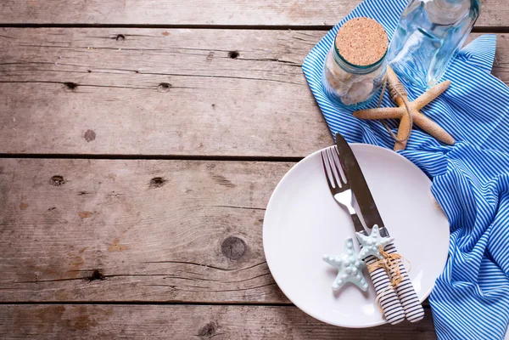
i need the depth for the glass jar located at x=355, y=64
Use centimeters. Leave out the unit.

71.2

Give an estimate of the distance between the cork lid on jar located at x=361, y=42 and the surface at x=286, y=244. Use centimeters. Leave out the unit.

23.5

Give an estimate of the distance between the glass jar located at x=355, y=64 and the round white plate located at x=331, y=225. Use centimeters. Leave out the unit.

18.2

Please determine how far apart the surface at x=475, y=188 and the metal knife located at x=375, y=218 are. Use centimeters. Leave out the unit.

11.6

I'd like the distance from the camera to the metal fork located at x=346, y=201. Use centimeters. Leave out the unit.

76.3

Quick one: depth of the surface at x=475, y=188? Use centimeters. Leave out the unit.

75.0

